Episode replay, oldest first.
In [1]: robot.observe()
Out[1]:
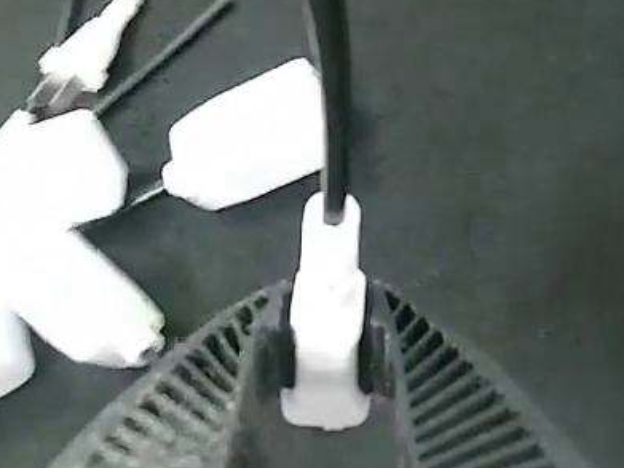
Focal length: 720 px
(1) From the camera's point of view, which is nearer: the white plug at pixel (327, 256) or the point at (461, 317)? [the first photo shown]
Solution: white plug at pixel (327, 256)
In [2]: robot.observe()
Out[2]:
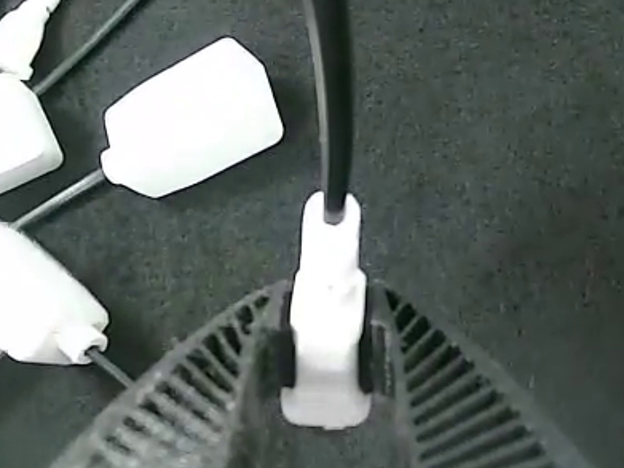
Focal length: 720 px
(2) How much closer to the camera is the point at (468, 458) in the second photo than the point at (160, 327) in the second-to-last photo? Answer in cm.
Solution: 11.8
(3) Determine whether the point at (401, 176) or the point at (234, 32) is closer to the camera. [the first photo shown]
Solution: point at (401, 176)
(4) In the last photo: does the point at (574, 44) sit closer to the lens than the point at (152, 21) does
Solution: Yes
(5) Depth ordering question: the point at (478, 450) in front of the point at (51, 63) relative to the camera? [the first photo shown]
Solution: Yes
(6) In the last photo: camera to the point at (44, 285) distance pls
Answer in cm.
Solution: 20.5
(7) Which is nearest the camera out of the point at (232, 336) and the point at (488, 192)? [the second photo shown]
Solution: point at (232, 336)
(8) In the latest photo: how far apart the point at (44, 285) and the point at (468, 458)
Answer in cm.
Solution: 14.7
